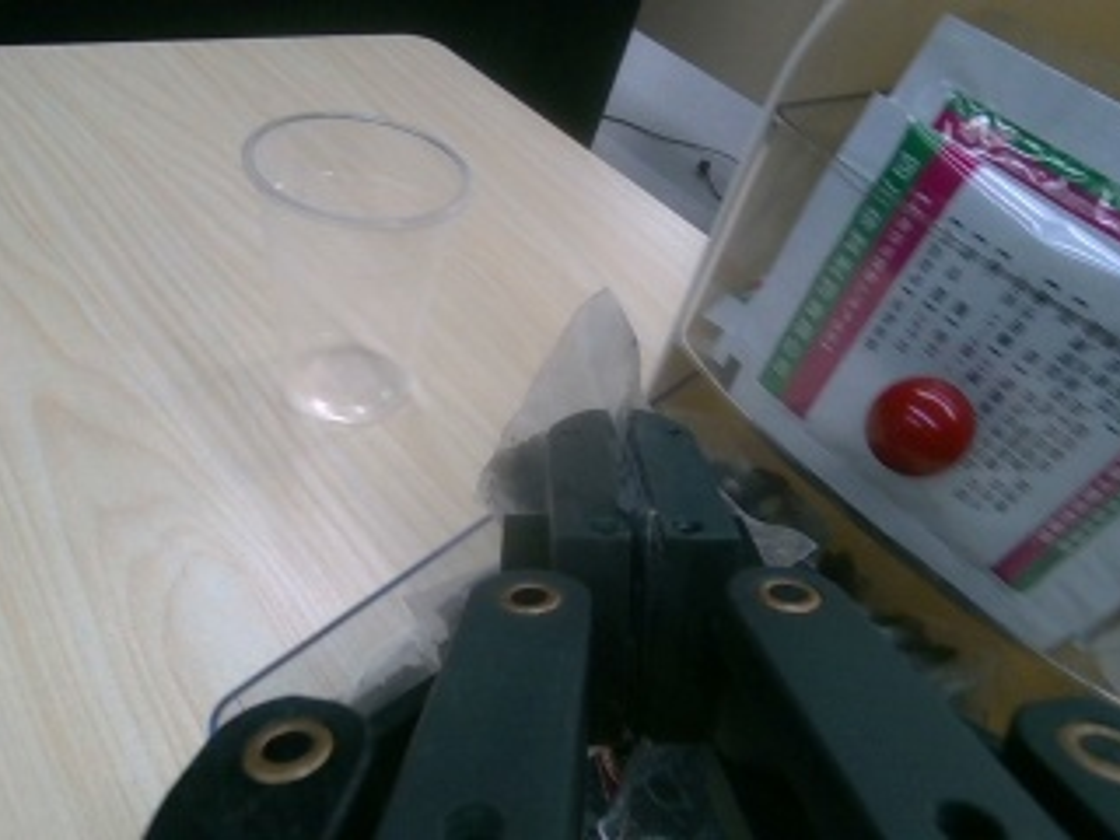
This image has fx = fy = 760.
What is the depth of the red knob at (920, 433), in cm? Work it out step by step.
Actual size ≈ 1.6 cm
Endpoints: (920, 379), (920, 474)
Apparent size = 474 - 379 = 95 px
Depth = focal length · actual size / apparent size = 760 · 1.6 / 95 = 12.8 cm
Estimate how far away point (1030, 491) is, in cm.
12.9
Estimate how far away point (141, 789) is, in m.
0.186
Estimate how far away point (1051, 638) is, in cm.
13.8
